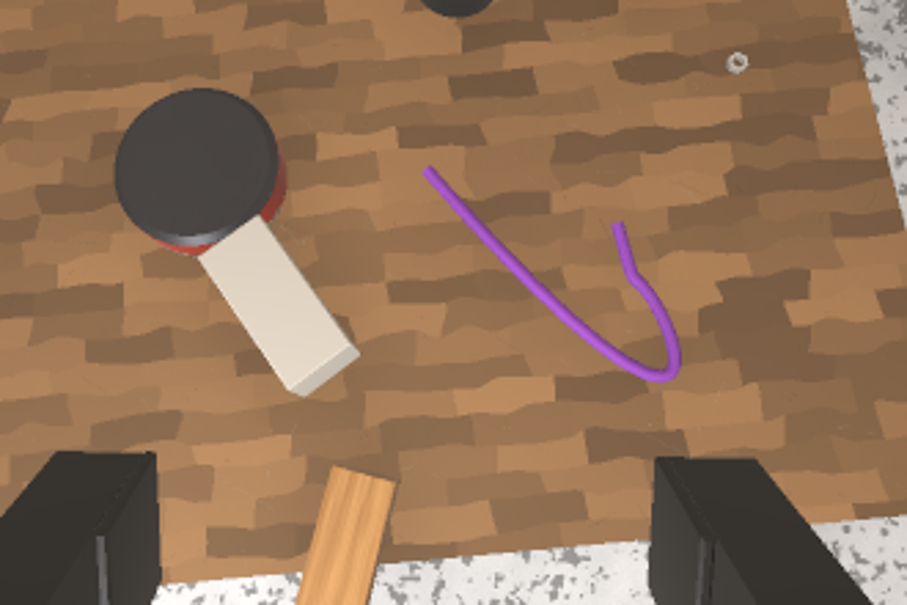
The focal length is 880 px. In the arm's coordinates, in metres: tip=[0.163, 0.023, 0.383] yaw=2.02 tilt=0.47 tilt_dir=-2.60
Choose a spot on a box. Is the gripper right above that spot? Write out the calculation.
Box: at (278, 306)
Going straight down, the gripper lands at: (432, 472)
Error right in the image: about -0.070 m
Error up in the image: about 0.073 m
Image right, in the arm's axes = (cos(yaw), sin(yaw)) = (cos(2.02), sin(2.02)) = (-0.434, 0.901)
Image up, in the arm's axes = (-sin(yaw), cos(yaw)) = (-0.901, -0.434)
Move = error right * image right + error up * image up = -0.070 * (-0.434, 0.901) + 0.073 * (-0.901, -0.434) = (-0.035, -0.095) m
New position = tip + move = (0.163, 0.023) + (-0.035, -0.095) = (0.128, -0.072) m
Length of the move = sqrt((-0.035)^2 + (-0.095)^2) = 0.101 m
Lined up (within 0.02 m)? 0.101 >= 0.02, so no
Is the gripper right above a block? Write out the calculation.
Block: at (347, 545)
Going straight down, the gripper lands at: (432, 472)
Error right in the image: about -0.037 m
Error up in the image: about -0.030 m
Image right, in the arm's axes = (cos(yaw), sin(yaw)) = (cos(2.02), sin(2.02)) = (-0.434, 0.901)
Image up, in the arm's axes = (-sin(yaw), cos(yaw)) = (-0.901, -0.434)
Move = error right * image right + error up * image up = -0.037 * (-0.434, 0.901) + (-0.030) * (-0.901, -0.434) = (0.043, -0.020) m
New position = tip + move = (0.163, 0.023) + (0.043, -0.020) = (0.206, 0.003) m
Length of the move = sqrt(0.043^2 + (-0.020)^2) = 0.047 m
Lined up (within 0.02 m)? 0.047 >= 0.02, so no
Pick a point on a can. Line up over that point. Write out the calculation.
Can: at (199, 169)
Going straight down, the gripper lands at: (432, 472)
Error right in the image: about -0.118 m
Error up in the image: about 0.145 m
Image right, in the arm's axes = (cos(yaw), sin(yaw)) = (cos(2.02), sin(2.02)) = (-0.434, 0.901)
Image up, in the arm's axes = (-sin(yaw), cos(yaw)) = (-0.901, -0.434)
Move = error right * image right + error up * image up = -0.118 * (-0.434, 0.901) + 0.145 * (-0.901, -0.434) = (-0.079, -0.169) m
New position = tip + move = (0.163, 0.023) + (-0.079, -0.169) = (0.084, -0.146) m
Length of the move = sqrt((-0.079)^2 + (-0.169)^2) = 0.187 m
Lined up before the move (within 0.02 m)? 0.187 >= 0.02, so no
